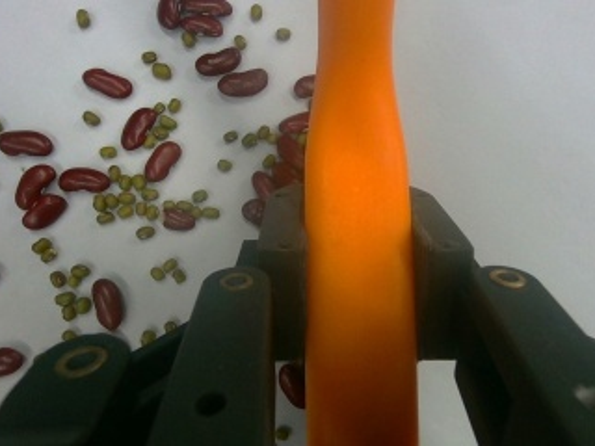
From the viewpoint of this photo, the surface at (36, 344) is 13.2 centimetres away.
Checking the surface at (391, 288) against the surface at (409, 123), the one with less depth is the surface at (391, 288).
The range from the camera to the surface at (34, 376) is 5.6 centimetres.
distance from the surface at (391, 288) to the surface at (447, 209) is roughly 9.4 centimetres
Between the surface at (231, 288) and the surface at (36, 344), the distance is 9.8 centimetres.
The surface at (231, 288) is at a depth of 7.0 centimetres.
